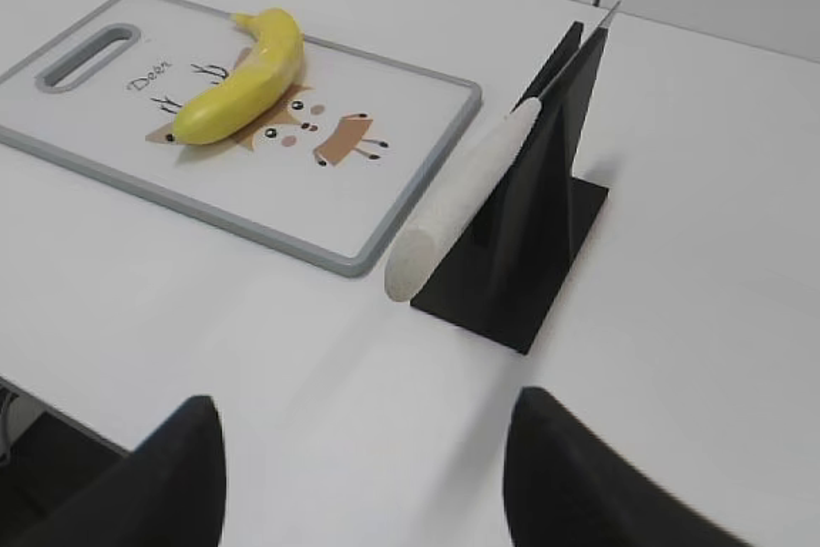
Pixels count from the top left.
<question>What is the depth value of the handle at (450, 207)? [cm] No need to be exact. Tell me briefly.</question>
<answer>Estimated at 27 cm.</answer>
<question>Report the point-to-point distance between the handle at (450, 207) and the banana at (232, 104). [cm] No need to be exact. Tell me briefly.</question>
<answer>Roughly 28 cm in a straight line.</answer>
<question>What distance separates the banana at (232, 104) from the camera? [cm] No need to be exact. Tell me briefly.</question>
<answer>Close to 50 cm.</answer>
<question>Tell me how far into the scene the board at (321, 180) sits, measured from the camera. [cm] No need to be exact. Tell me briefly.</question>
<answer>Estimated at 49 cm.</answer>
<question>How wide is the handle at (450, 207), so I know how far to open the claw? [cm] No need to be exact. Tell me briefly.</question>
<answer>About 2 cm across.</answer>
